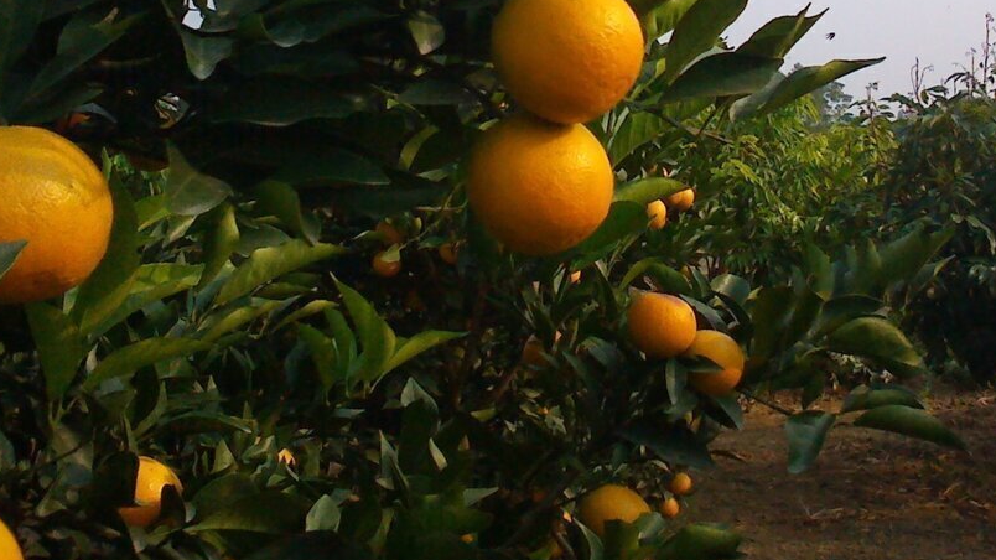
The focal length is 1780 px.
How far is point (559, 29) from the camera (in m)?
0.776
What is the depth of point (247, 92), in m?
0.805
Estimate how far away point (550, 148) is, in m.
0.826
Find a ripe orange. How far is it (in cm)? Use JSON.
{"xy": [21, 206], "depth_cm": 73.9}
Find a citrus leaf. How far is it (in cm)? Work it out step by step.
Location: (909, 424)
Opposite edges: (862, 413), (965, 442)
Apparent span = sqrt((965 - 862)^2 + (442 - 413)^2) = 107 px
True span ≈ 6.6 cm
Depth = focal length * true span / apparent span = 1780 * 6.6 / 107 = 109.8 cm
